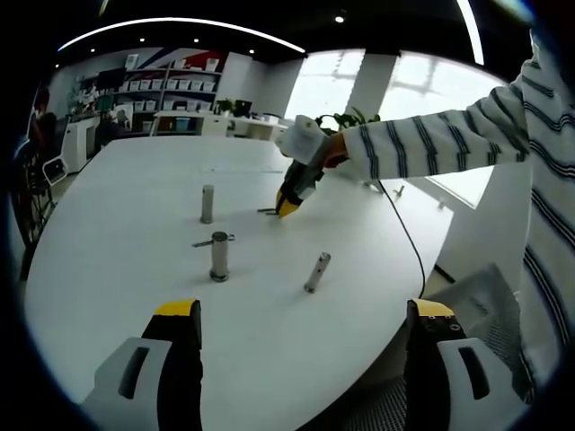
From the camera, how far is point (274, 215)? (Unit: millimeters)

397 mm

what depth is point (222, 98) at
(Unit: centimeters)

422.0 cm

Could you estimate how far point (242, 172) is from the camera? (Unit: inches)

21.8 in

